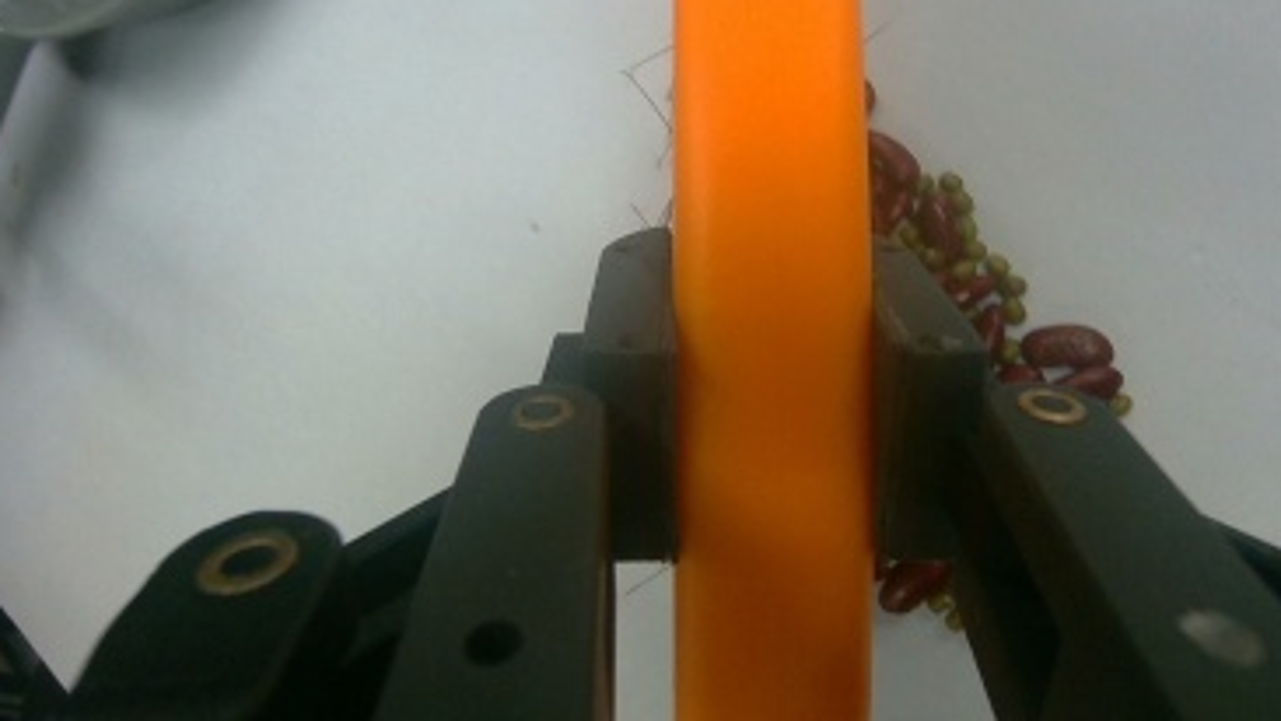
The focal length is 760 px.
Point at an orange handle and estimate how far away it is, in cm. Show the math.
Location: (771, 131)
Edge pixels: (677, 300), (869, 300)
Apparent size = 869 - 677 = 192 px
Real size ≈ 2.1 cm
Distance = focal length * real size / apparent size = 760 * 2.1 / 192 = 8.3 cm
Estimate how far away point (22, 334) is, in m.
0.274
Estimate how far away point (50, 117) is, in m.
0.281
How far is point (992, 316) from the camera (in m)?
0.152
